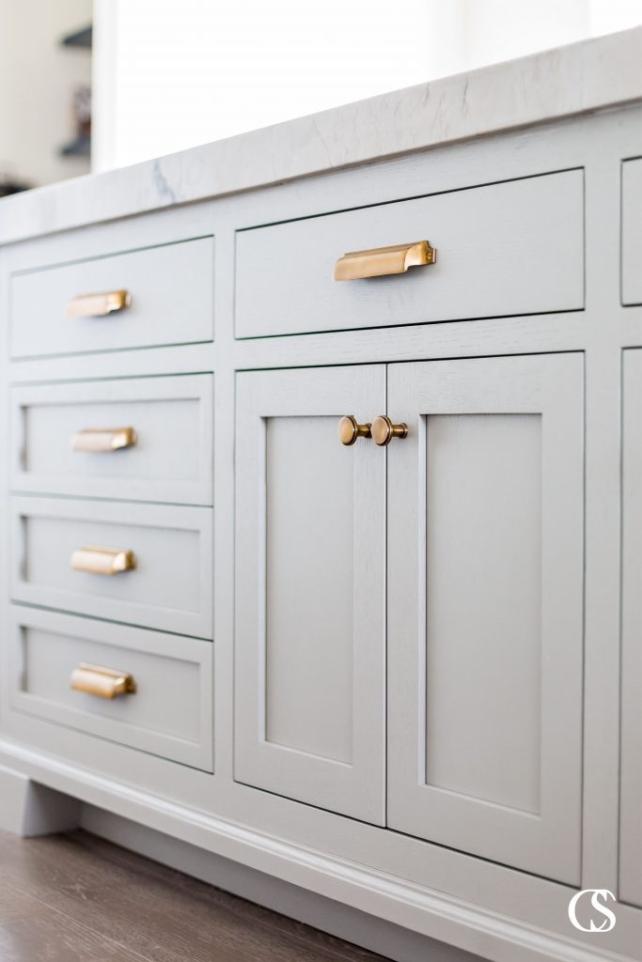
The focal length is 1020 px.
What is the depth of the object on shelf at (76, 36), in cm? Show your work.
Endpoints: (60, 39), (92, 39)
Actual size ~ 8.3 cm
Size in pixels = 92 - 60 = 32 px
Depth = focal length * actual size / size in pixels = 1020 * 8.3 / 32 = 264.6 cm
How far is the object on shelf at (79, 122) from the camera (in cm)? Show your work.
Endpoints: (79, 87), (75, 159)
Actual size ~ 18.9 cm
Size in pixels = sqrt((79 - 75)**2 + (159 - 87)**2) = 72 px
Depth = focal length * actual size / size in pixels = 1020 * 18.9 / 72 = 267.8 cm
